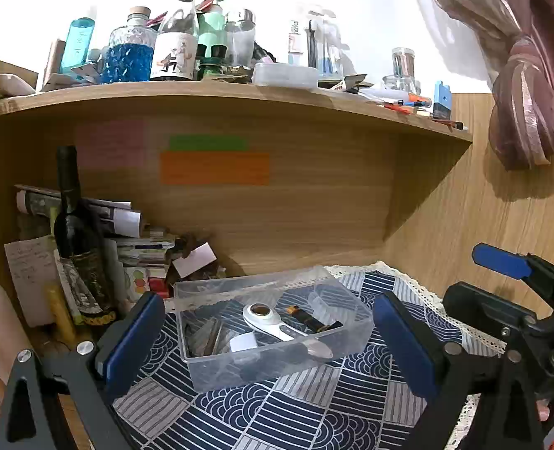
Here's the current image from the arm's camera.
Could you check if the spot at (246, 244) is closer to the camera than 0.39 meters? no
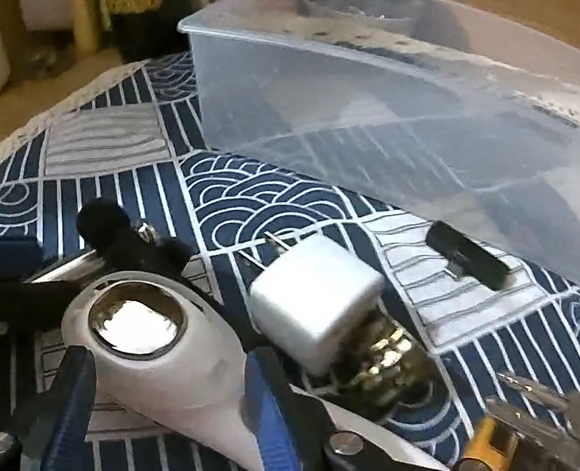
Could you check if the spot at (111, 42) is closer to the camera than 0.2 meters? no
